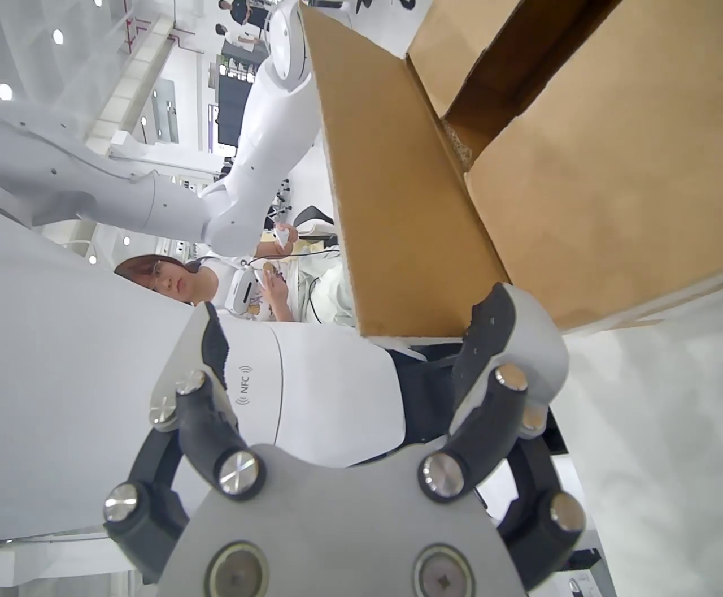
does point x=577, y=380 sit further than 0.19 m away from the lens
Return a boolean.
True
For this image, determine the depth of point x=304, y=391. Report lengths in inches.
Maybe 12.0 in.
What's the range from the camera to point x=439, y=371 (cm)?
70.1 cm or so.
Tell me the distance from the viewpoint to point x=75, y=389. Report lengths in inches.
Roughly 7.5 in from the viewpoint.
